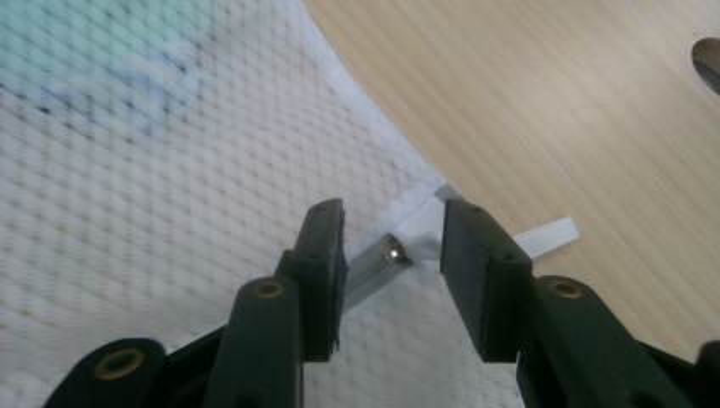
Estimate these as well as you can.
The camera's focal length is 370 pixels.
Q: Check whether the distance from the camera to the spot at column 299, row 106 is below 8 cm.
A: No
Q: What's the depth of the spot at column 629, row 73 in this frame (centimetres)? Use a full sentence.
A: The camera depth at the spot at column 629, row 73 is 19.6 cm.
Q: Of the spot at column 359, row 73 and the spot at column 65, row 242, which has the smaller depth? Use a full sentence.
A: Measured from the camera, the closer of the spot at column 359, row 73 and the spot at column 65, row 242 is the spot at column 65, row 242.
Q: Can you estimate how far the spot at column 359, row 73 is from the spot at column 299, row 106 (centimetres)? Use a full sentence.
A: The Euclidean distance from the spot at column 299, row 106 to the spot at column 359, row 73 measures 3.3 cm.
